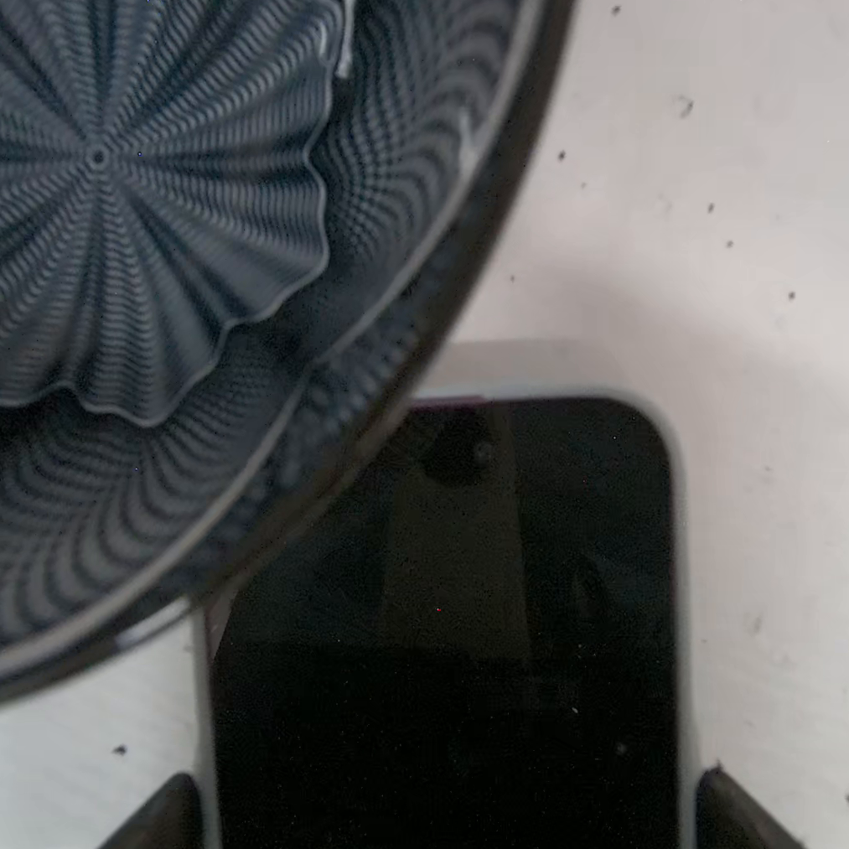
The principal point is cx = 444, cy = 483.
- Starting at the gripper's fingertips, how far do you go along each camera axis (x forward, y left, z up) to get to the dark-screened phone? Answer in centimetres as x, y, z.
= (-0.8, -0.1, 2.1)
